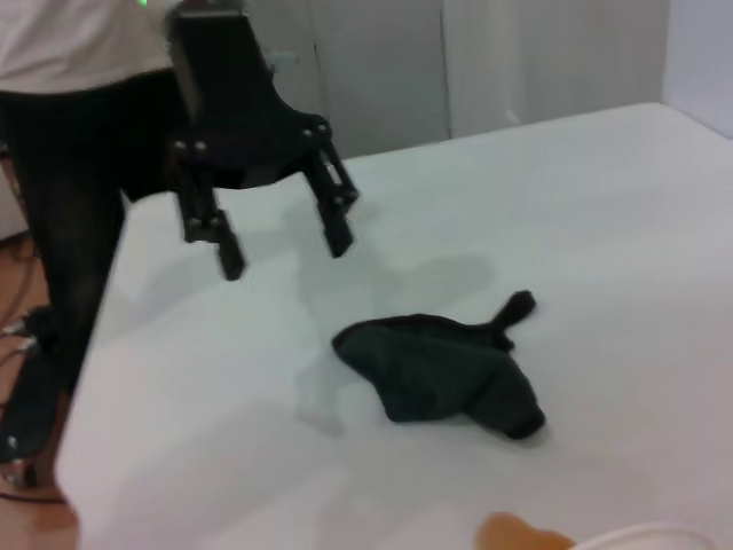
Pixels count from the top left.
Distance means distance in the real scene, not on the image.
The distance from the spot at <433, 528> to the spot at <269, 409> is 13cm.
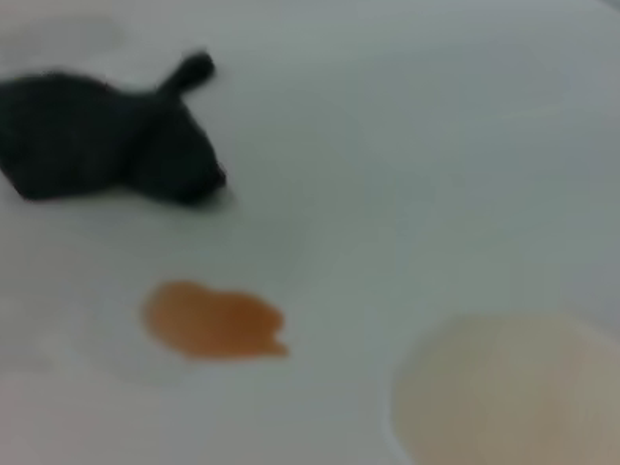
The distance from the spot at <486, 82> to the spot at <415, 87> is 4cm.
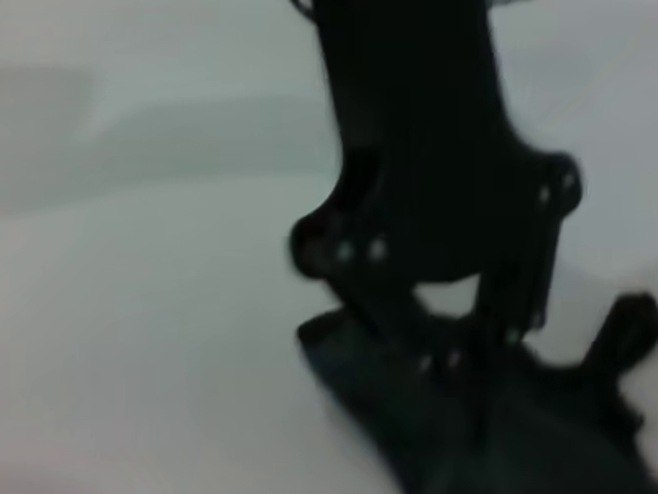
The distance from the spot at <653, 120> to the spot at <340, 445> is 24cm.
